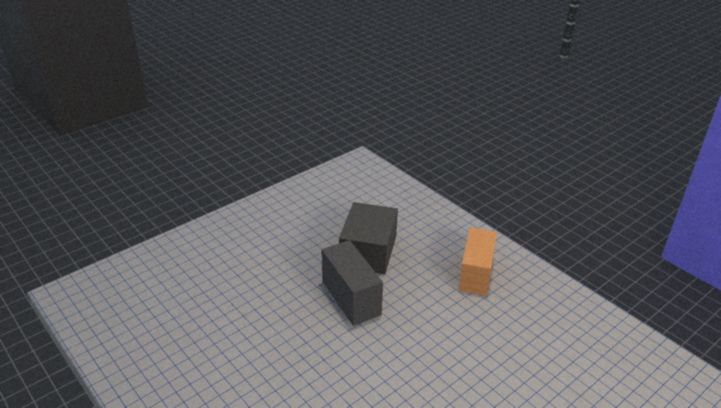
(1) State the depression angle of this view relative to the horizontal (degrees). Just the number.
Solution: 37
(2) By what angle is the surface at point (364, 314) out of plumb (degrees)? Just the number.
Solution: 0
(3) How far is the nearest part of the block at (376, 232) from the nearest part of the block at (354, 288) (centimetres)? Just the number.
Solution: 0.7
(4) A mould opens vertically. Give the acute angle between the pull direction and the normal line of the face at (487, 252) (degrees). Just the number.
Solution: 0
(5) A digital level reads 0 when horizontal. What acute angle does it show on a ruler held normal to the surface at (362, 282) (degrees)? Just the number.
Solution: 90
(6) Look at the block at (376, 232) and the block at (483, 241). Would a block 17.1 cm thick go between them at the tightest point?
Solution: nope
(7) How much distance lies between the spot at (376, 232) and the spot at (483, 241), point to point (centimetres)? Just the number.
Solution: 15.0
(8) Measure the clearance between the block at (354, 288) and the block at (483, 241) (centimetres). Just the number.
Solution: 11.7
